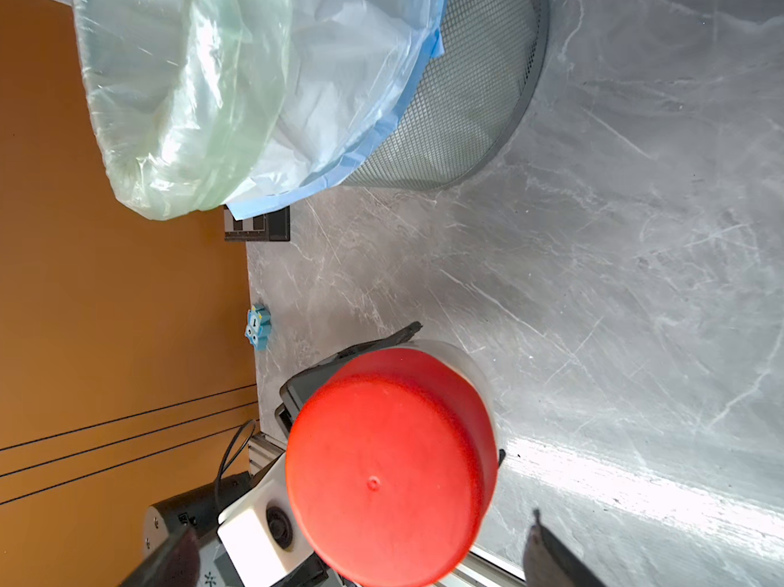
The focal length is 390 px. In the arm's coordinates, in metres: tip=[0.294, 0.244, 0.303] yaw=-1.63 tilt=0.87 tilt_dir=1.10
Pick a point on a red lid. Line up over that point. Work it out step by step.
Red lid: pixel (390, 465)
Spot straight below the gripper: (421, 509)
Error right in the picture: about -0.010 m
Error up in the picture: about 0.009 m
Picture right, in the arm's axes = (cos(yaw), sin(yaw)) = (cos(-1.63), sin(-1.63)) = (-0.059, -0.998)
Picture up, in the arm's axes = (-sin(yaw), cos(yaw)) = (0.998, -0.059)
Move = error right * picture right + error up * picture up = -0.010 * (-0.059, -0.998) + 0.009 * (0.998, -0.059) = (0.010, 0.009) m
New position = tip + move = (0.294, 0.244) + (0.010, 0.009) = (0.304, 0.253) m
Distance to move = sqrt(0.010^2 + 0.009^2) = 0.013 m
Already lined up (within 0.02 m)? 0.013 < 0.02, so yes
